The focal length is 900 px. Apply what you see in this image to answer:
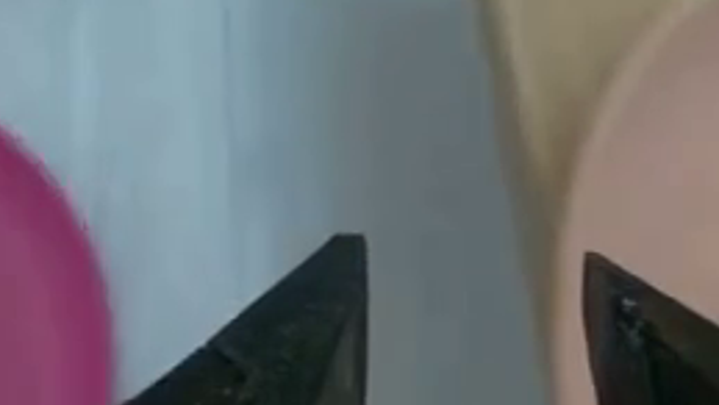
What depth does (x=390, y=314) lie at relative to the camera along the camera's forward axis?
0.32 m

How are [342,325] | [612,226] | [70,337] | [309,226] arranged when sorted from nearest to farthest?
[342,325], [612,226], [70,337], [309,226]

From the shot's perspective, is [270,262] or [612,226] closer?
[612,226]

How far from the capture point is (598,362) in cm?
10.0

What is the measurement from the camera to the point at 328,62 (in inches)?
13.55

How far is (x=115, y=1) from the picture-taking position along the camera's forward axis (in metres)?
0.33

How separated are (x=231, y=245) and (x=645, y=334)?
239 mm

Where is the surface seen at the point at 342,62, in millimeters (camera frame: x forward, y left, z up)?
(345, 6, 54)

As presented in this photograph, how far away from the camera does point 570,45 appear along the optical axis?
19.1 cm

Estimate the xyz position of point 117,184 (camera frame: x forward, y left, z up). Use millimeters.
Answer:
(310, 82, 7)

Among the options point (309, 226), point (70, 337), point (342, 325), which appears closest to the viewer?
point (342, 325)

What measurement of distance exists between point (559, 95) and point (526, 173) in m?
0.02

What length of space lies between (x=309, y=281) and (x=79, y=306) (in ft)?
0.67

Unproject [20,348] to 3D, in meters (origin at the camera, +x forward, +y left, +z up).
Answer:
(0.278, 0.101, -0.043)

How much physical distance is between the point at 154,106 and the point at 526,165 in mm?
179

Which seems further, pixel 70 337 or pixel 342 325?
pixel 70 337

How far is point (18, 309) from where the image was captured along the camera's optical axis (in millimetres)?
281

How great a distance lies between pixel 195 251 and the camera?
309mm

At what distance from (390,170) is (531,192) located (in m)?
0.16

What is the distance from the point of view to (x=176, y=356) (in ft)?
0.97

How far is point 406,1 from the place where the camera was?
36.1 cm

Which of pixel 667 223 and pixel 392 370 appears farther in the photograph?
pixel 392 370
